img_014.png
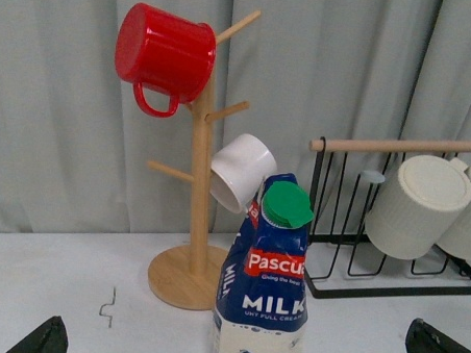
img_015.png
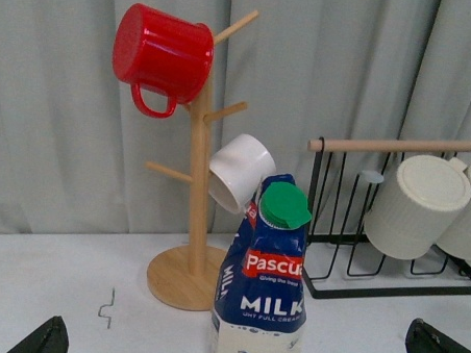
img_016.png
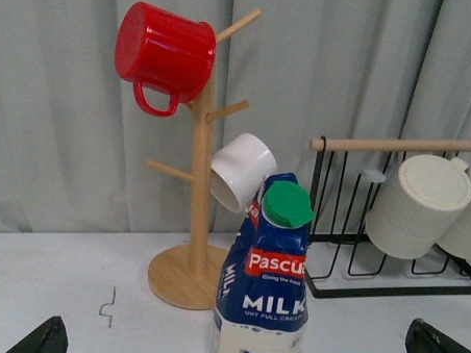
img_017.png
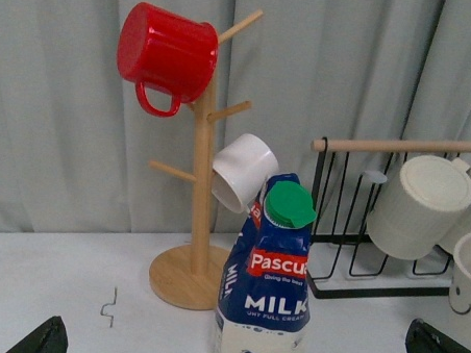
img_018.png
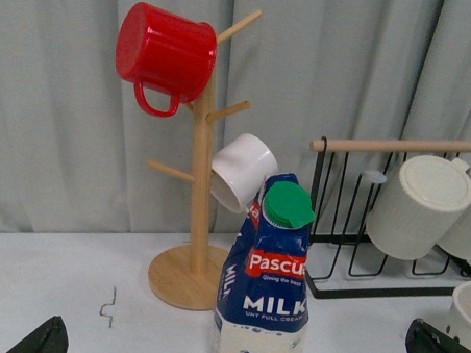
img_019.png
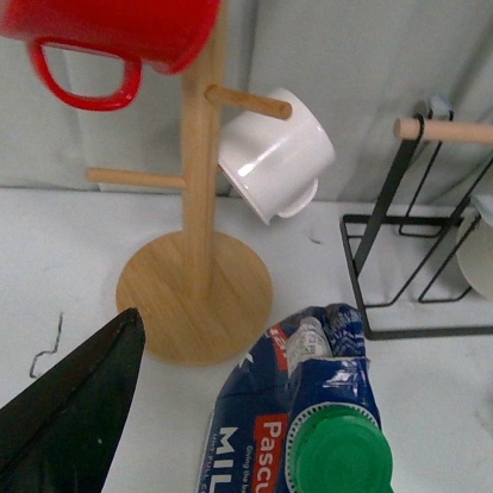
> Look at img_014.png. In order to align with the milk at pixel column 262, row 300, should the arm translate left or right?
right
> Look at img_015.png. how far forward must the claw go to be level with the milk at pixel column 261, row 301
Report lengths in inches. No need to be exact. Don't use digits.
six inches
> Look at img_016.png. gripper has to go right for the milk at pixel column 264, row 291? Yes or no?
yes
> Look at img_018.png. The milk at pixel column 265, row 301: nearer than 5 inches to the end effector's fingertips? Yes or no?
no
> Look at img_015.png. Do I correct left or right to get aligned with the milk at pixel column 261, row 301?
right
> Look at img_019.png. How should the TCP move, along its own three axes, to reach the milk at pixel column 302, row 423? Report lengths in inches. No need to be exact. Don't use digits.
zero inches left, then two inches down, then one inch forward
